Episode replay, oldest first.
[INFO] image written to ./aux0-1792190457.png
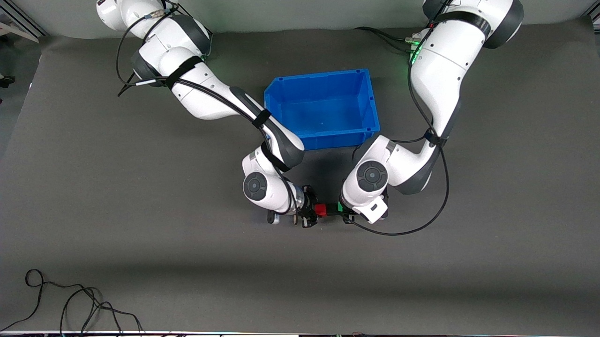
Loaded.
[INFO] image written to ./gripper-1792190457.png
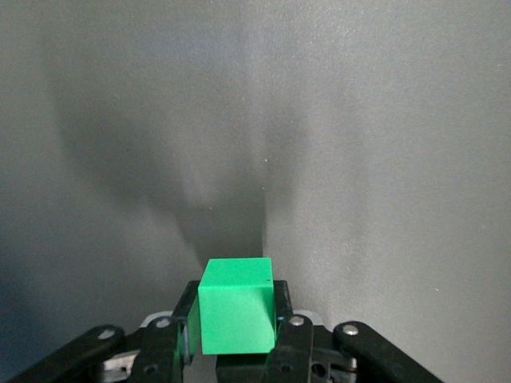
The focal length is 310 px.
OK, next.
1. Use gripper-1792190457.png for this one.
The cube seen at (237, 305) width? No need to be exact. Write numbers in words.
three centimetres
